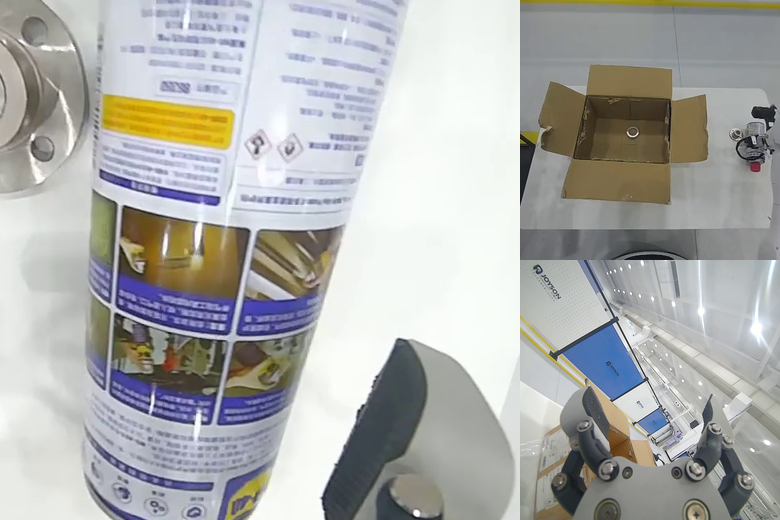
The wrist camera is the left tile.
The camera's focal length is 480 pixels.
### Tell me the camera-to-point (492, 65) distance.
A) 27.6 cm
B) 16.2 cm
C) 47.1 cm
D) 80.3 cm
B

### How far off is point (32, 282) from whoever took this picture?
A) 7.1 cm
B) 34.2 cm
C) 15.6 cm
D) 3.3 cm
C

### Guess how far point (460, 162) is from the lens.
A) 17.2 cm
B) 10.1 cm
A

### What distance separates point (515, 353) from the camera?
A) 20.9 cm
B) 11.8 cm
A

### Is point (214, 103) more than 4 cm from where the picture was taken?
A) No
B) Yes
B

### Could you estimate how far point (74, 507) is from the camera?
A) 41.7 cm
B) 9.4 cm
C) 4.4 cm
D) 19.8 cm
D

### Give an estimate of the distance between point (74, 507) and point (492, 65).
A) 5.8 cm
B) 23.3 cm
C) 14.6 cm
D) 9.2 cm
B

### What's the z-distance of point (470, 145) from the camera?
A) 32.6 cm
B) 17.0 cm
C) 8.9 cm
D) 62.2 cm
B

